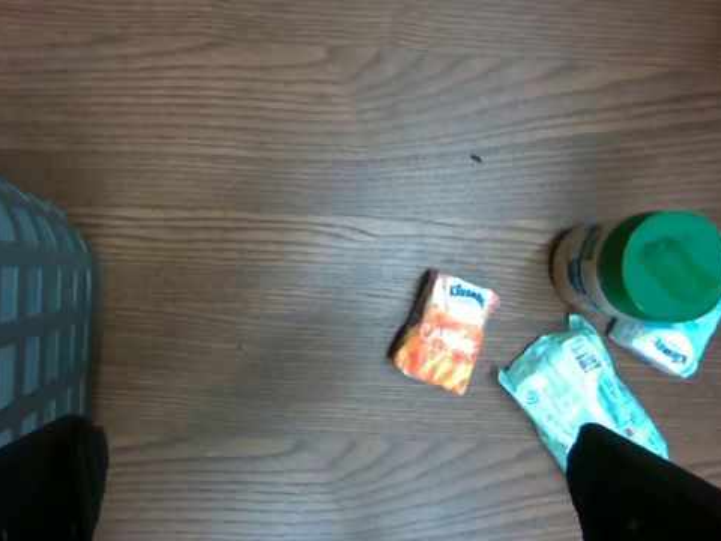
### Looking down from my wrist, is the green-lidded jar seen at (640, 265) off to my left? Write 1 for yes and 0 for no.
0

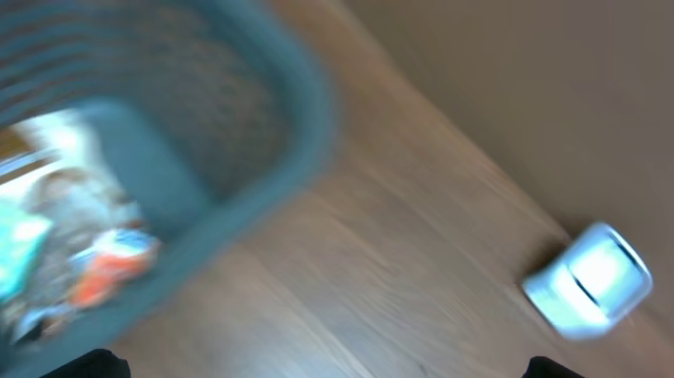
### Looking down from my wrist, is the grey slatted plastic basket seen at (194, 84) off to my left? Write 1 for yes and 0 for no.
1

